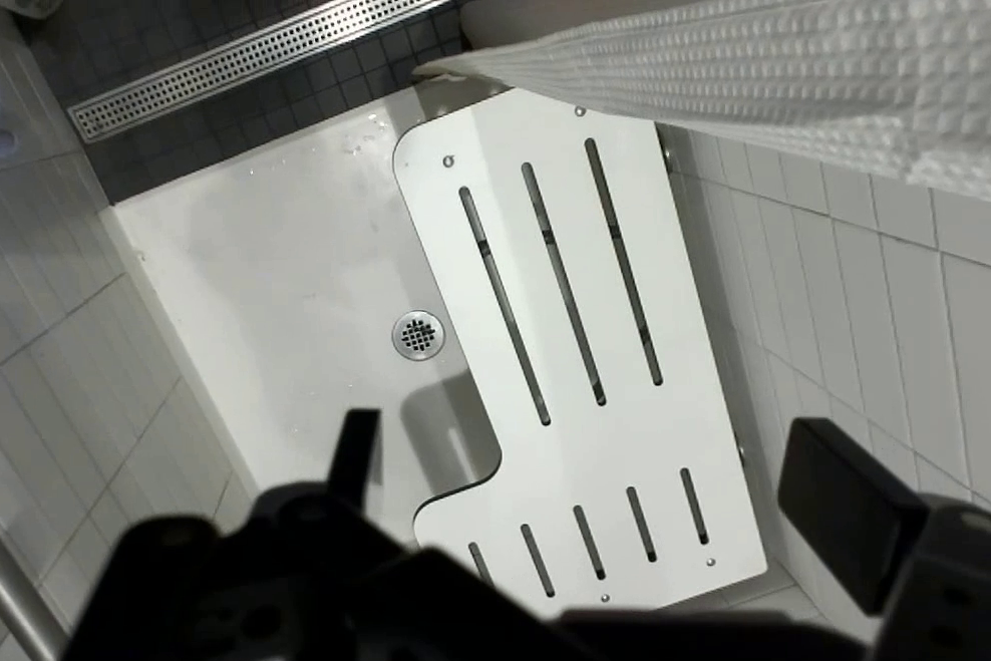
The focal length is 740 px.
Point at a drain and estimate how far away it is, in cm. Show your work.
Pixel: (418, 336)
Opposite edges: (418, 310), (418, 360)
Apparent size = 360 - 310 = 50 px
Physical size ~ 11.0 cm
Distance = focal length * physical size / apparent size = 740 * 11.0 / 50 = 162.8 cm
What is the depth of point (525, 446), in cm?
110.4
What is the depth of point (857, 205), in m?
0.647
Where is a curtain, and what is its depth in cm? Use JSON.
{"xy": [809, 80], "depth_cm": 29.4}
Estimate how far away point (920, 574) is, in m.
0.094
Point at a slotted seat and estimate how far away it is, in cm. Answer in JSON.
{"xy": [624, 421], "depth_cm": 108.9}
